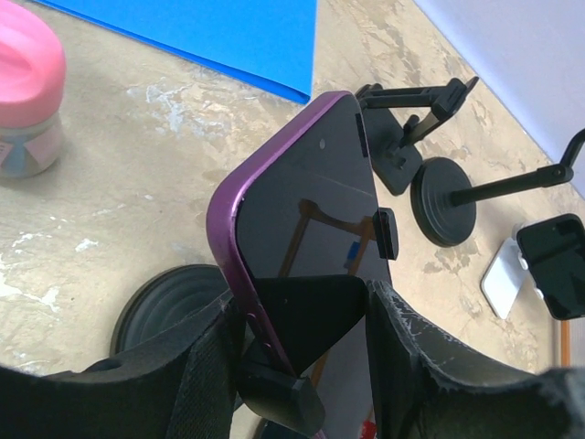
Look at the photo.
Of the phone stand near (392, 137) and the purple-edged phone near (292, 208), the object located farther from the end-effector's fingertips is the phone stand.
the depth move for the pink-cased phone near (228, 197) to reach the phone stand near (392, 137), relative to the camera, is farther
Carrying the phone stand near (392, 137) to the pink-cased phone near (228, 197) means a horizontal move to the left in the frame.
